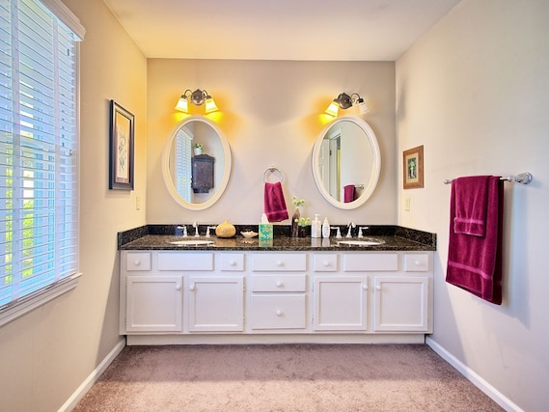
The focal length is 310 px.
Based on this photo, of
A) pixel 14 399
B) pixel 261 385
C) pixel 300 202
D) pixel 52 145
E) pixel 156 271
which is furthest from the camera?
pixel 300 202

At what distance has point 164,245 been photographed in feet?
7.67

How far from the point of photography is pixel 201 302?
7.59ft

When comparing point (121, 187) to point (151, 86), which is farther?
point (151, 86)

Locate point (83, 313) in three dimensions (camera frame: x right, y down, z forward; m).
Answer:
(-1.13, 0.63, 1.81)

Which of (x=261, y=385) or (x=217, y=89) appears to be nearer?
(x=261, y=385)

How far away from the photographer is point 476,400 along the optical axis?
1.78 metres

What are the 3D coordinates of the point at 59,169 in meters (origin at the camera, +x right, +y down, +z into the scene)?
(-1.09, -0.19, 1.55)

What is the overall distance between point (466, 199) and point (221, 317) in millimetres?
1829

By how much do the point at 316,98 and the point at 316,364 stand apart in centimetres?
222

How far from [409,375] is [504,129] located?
160 centimetres

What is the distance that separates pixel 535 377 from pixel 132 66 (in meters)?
3.24

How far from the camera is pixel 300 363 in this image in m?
2.15

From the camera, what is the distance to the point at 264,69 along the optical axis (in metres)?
2.85

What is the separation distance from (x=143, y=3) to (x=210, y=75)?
87 cm

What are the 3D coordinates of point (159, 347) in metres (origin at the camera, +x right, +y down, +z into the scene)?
(-0.87, 1.08, 2.34)

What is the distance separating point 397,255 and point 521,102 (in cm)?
124

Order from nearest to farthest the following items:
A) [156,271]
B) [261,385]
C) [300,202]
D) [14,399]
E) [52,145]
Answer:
1. [14,399]
2. [52,145]
3. [261,385]
4. [156,271]
5. [300,202]

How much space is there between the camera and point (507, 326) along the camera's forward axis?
66.5 inches

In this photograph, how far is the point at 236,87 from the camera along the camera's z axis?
9.33 ft

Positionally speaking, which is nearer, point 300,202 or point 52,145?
point 52,145

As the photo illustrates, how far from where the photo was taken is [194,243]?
8.09 ft

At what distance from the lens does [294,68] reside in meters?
2.87
